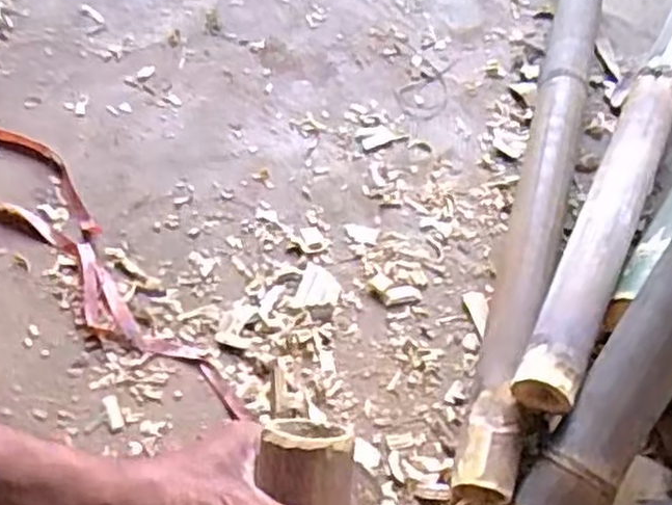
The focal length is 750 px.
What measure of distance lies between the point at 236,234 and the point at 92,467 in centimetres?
33.5

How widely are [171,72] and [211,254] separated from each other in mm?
232

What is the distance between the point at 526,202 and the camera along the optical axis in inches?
27.28

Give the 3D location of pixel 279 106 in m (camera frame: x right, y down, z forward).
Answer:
(-0.058, -0.151, 0.775)

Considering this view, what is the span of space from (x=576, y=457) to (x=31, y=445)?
36.5 centimetres

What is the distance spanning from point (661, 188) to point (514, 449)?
1.143 feet

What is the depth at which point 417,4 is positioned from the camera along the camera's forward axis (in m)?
0.884

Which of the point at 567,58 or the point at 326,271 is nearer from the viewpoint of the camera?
the point at 326,271

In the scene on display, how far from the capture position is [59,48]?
0.803 m

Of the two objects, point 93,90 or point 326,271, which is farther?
point 93,90

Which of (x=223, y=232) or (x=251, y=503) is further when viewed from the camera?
(x=223, y=232)

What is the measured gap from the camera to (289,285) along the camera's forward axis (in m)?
0.672

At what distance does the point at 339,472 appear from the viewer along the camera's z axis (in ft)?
1.332

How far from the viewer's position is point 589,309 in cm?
59.1

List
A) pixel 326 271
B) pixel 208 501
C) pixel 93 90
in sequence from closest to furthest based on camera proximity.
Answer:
1. pixel 208 501
2. pixel 326 271
3. pixel 93 90

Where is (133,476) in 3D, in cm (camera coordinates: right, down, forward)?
(-10.6, 11.7, 39.1)

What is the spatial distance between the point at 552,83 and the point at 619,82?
0.364 feet

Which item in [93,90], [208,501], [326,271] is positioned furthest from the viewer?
[93,90]

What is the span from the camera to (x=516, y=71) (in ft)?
2.748

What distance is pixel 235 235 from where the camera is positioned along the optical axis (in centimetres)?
69.5

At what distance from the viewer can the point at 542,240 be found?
65.9 centimetres

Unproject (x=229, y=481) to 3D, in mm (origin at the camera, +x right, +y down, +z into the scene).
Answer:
(-57, 122, 403)

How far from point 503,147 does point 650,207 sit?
0.503ft
